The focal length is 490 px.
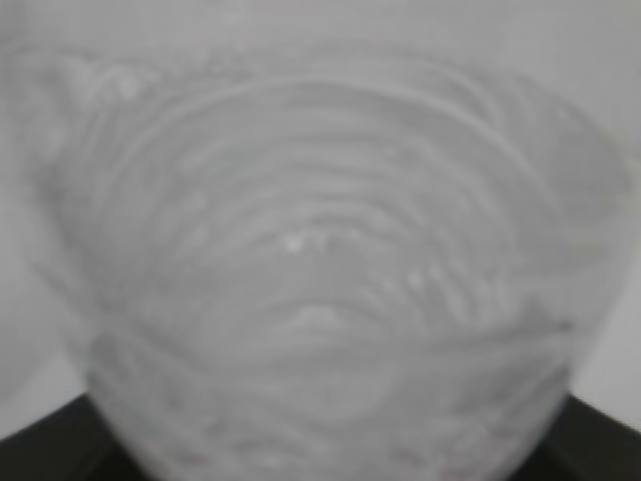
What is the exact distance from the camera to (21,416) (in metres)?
0.27

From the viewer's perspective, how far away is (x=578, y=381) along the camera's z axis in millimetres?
261

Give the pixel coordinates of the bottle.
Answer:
(331, 280)

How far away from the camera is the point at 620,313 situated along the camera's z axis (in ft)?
0.96

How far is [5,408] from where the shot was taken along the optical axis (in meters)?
0.28
